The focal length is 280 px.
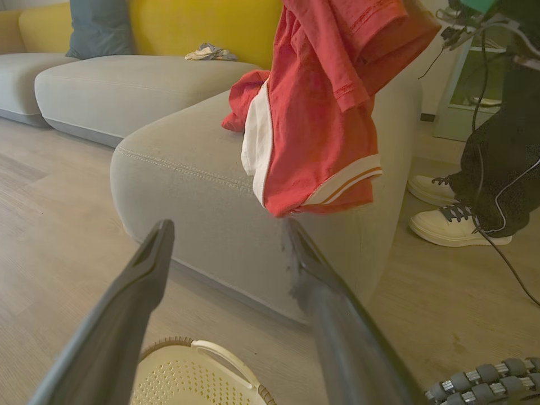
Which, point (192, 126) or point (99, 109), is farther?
point (99, 109)

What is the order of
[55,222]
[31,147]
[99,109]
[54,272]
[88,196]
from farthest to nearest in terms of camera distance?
[31,147]
[99,109]
[88,196]
[55,222]
[54,272]

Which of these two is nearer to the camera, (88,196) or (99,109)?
(88,196)

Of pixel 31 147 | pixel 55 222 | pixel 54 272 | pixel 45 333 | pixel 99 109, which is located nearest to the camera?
pixel 45 333

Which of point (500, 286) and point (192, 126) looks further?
point (500, 286)

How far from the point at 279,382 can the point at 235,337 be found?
0.12 metres

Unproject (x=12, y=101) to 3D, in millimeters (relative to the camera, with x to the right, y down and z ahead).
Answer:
(-1444, -570, 1339)

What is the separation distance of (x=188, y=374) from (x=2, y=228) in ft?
2.71

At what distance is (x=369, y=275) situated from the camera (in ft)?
1.46

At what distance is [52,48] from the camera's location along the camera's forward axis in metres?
1.77

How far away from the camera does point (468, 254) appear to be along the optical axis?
0.83 metres

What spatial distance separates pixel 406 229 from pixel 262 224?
2.170 feet

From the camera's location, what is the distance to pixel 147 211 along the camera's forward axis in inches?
21.53

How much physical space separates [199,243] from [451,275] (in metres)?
0.66

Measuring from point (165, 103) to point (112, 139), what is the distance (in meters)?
0.42

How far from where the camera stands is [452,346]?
1.987 ft

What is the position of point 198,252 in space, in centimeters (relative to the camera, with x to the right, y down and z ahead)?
(-13.9, 9.7, 52.9)

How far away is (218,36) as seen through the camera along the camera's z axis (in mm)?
1287

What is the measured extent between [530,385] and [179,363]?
0.47 m

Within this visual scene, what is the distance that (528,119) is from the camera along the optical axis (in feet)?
2.06

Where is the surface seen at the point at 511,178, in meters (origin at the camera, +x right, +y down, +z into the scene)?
(0.576, -0.058, 0.714)

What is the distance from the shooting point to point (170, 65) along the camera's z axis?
3.648ft

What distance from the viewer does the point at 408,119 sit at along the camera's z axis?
73.3cm
